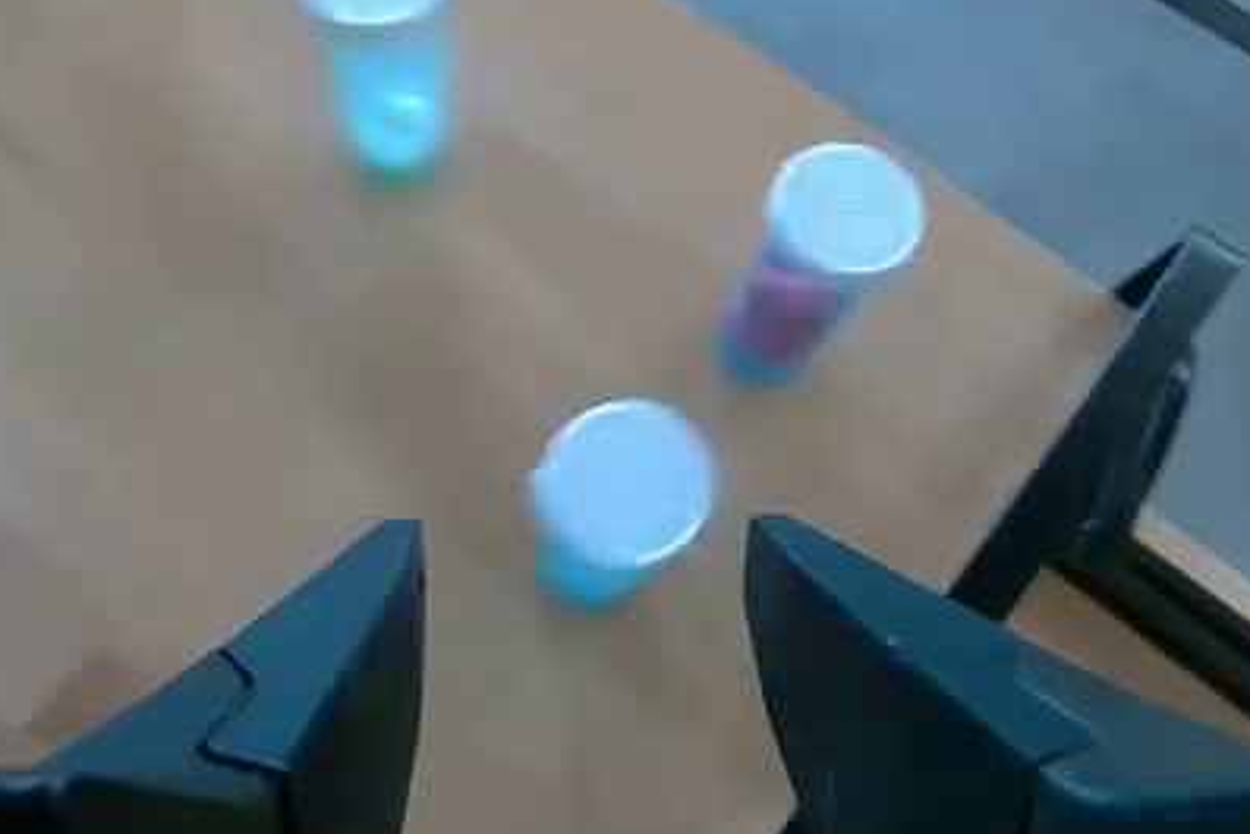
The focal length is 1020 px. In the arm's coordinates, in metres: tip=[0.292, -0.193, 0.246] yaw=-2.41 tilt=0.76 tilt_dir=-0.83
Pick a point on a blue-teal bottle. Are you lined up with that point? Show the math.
Blue-teal bottle: at (618, 495)
Where the gripper would land if lowered vertically: (558, 677)
Offset right in the picture ≈ 0.008 m
Offset up in the picture ≈ 0.022 m
Picture right, in the arm's axes = (cos(yaw), sin(yaw)) = (cos(-2.41), sin(-2.41)) = (-0.744, -0.668)
Picture up, in the arm's axes = (-sin(yaw), cos(yaw)) = (0.668, -0.744)
Move = offset right * picture right + offset up * picture up = 0.008 * (-0.744, -0.668) + 0.022 * (0.668, -0.744) = (0.009, -0.022) m
Target = tip + move = (0.292, -0.193) + (0.009, -0.022) = (0.301, -0.215) m
Distance to move = sqrt(0.009^2 + (-0.022)^2) = 0.024 m
Lined up (within 0.02 m)? 0.024 >= 0.02, so no
